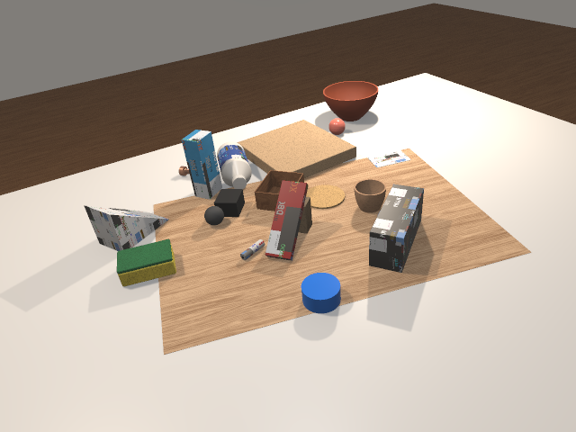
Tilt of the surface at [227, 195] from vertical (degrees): 90 deg
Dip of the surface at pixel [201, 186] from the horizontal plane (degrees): 90 deg
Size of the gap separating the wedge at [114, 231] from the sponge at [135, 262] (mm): 37 millimetres
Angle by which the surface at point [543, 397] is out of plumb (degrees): 90 deg
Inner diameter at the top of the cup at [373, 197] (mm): 56 millimetres
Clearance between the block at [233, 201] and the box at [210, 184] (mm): 36 millimetres
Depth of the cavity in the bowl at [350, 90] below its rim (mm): 75 millimetres
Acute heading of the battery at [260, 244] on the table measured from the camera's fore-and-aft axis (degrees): 44 deg
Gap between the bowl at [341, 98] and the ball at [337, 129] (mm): 31 millimetres
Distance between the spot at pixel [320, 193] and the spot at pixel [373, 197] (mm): 134 millimetres
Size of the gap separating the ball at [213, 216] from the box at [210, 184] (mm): 75 millimetres
